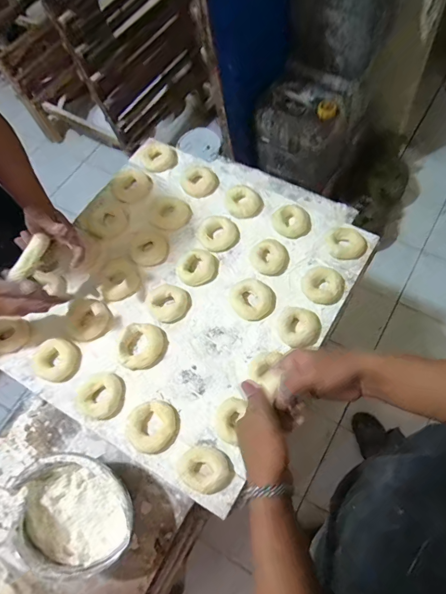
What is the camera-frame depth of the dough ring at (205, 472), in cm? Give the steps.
Edges: (177, 469), (233, 469)
Real size parallel to the image plane ≈ 8.7 cm
Apparent size = 233 - 177 = 56 px
Focal length ≈ 360 px
Distance from the camera = focal length × real size / apparent size = 360 × 8.7 / 56 = 55.9 cm
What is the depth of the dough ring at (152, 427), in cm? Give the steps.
Edges: (154, 400), (154, 455)
Real size parallel to the image plane ≈ 8.9 cm
Apparent size = 455 - 400 = 55 px
Distance from the camera = focal length × real size / apparent size = 360 × 8.9 / 55 = 58.3 cm
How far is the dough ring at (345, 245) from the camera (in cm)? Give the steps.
Edges: (327, 244), (367, 244)
Real size parallel to the image plane ≈ 7.6 cm
Apparent size = 367 - 327 = 40 px
Distance from the camera = focal length × real size / apparent size = 360 × 7.6 / 40 = 68.4 cm
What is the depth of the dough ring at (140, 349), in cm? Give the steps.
Edges: (118, 346), (167, 346)
Real size parallel to the image plane ≈ 8.7 cm
Apparent size = 167 - 118 = 49 px
Distance from the camera = focal length × real size / apparent size = 360 × 8.7 / 49 = 63.9 cm
